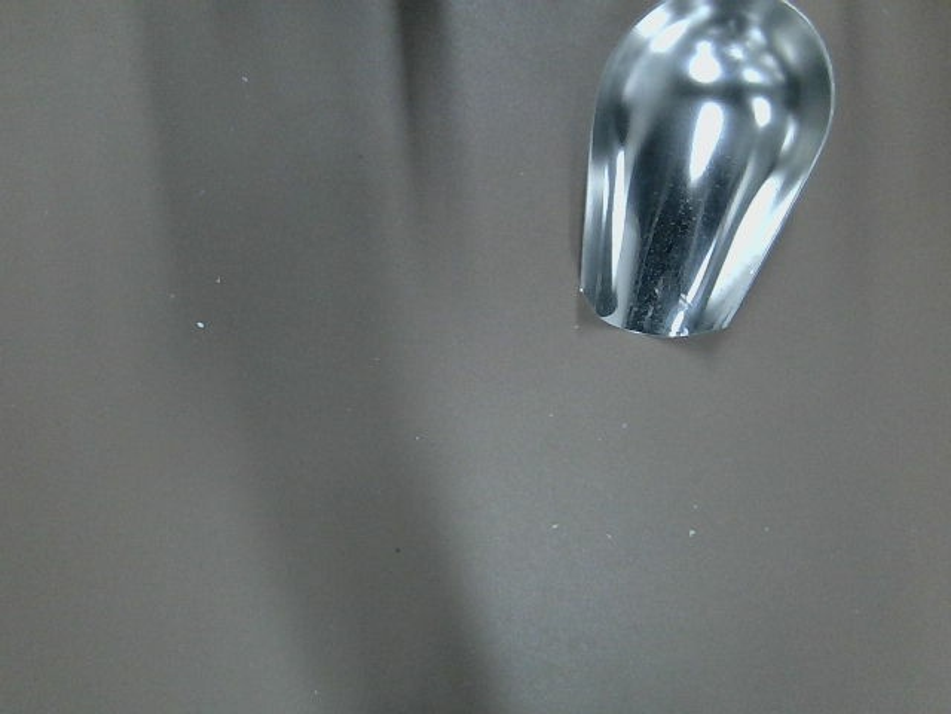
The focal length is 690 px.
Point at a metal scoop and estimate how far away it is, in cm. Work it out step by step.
Position in the image: (718, 92)
Edges: (590, 155), (807, 176)
Size in the image = sqrt((807 - 590)^2 + (176 - 155)^2) = 218 px
Actual size ≈ 9.4 cm
Distance from the camera = focal length * actual size / size in the image = 690 * 9.4 / 218 = 29.8 cm
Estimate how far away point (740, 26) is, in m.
0.286
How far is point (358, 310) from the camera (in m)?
0.333
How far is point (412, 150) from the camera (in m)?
0.325
